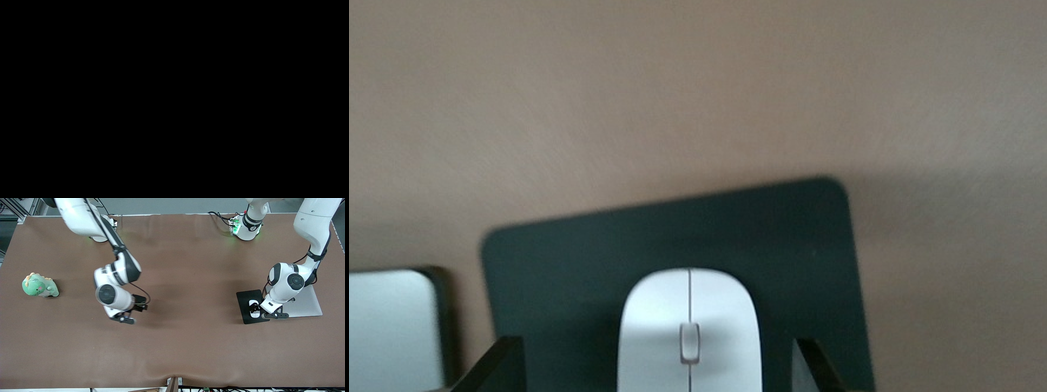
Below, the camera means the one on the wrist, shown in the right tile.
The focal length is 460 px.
(1) move needed by the fingertips to reach the mouse @ (690, 366), gripper frame
Report lengths in inches. Use a full sentence.
Solution: For the tool tip to get to the mouse @ (690, 366), move it 0.4 inches right, 0.3 inches down and 0.6 inches forward.
